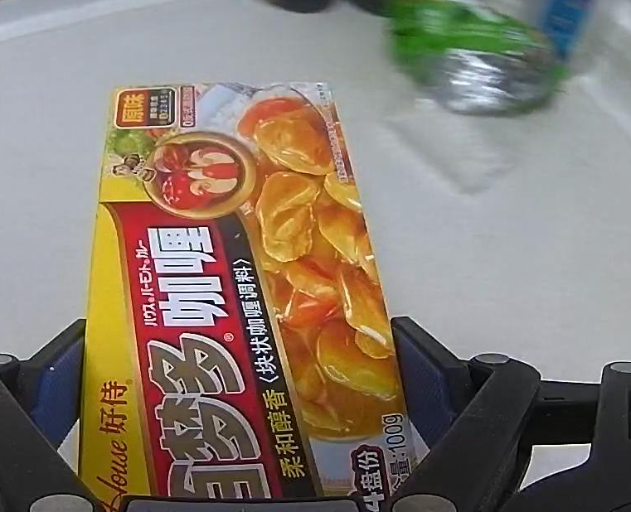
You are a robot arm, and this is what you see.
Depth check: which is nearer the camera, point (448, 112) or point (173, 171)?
Point (173, 171).
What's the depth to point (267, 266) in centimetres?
About 13.4 centimetres.
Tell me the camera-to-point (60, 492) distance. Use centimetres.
About 6.1 centimetres.
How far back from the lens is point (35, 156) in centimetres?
About 28.1 centimetres.
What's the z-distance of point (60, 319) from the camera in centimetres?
About 23.3 centimetres.
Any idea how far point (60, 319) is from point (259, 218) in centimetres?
About 13.2 centimetres.
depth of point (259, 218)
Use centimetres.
About 14.2 centimetres.
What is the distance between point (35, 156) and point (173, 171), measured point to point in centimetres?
About 17.0 centimetres.
